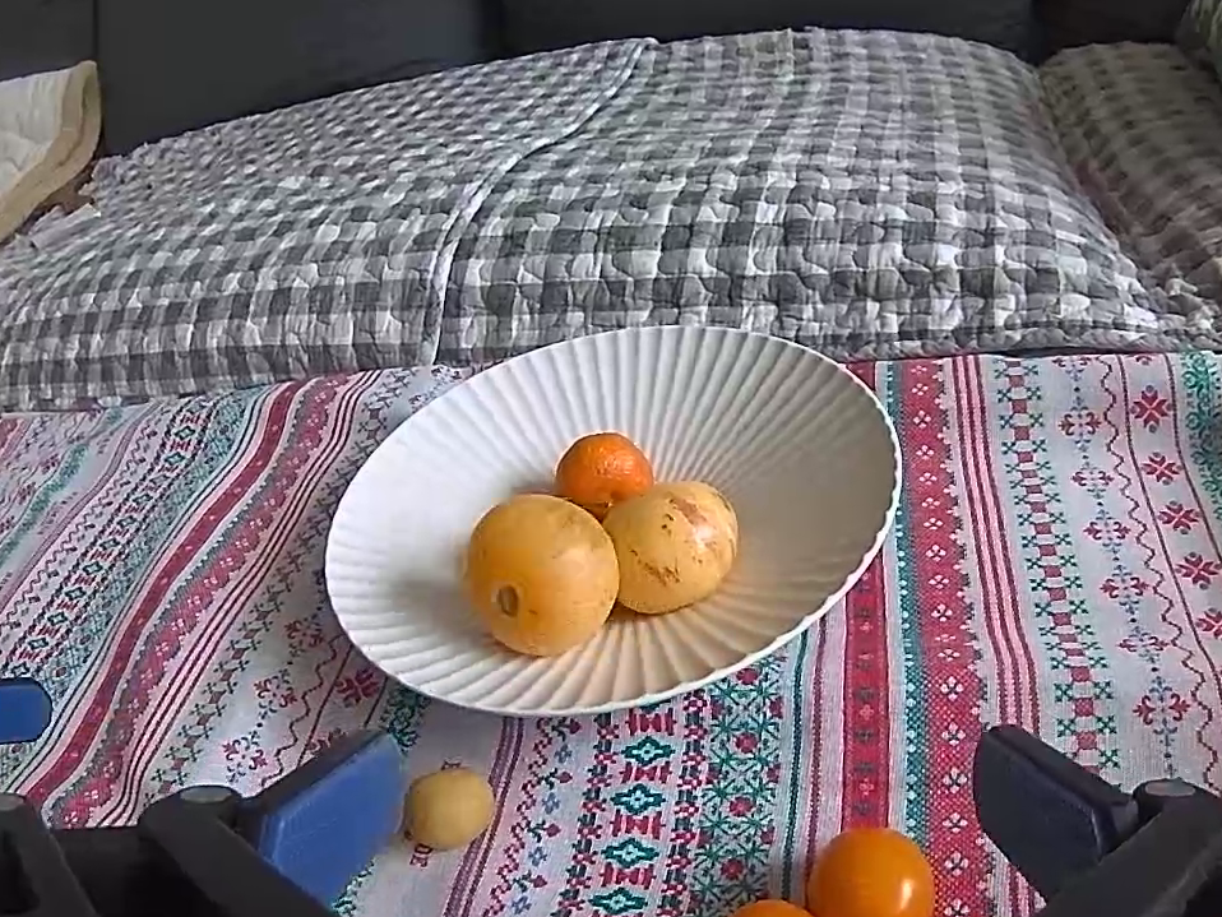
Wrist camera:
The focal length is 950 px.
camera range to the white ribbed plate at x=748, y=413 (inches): 15.1
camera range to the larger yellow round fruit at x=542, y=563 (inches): 11.6
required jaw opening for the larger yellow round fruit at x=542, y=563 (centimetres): 4.9
